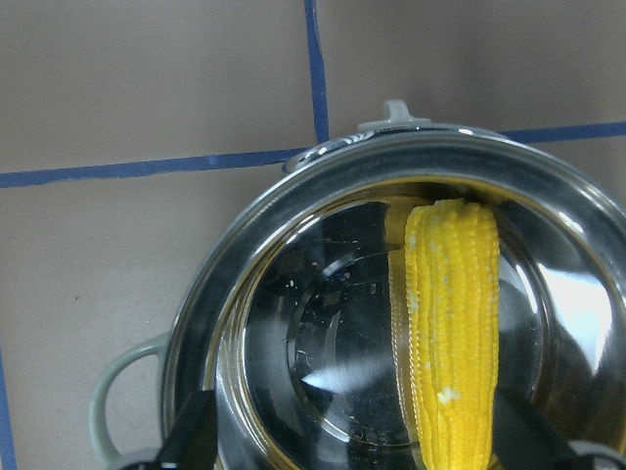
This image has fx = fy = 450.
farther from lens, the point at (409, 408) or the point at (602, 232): The point at (409, 408).
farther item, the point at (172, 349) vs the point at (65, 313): The point at (65, 313).
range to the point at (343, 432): 30 centimetres.
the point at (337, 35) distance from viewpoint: 33 centimetres.
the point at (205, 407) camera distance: 13 centimetres.
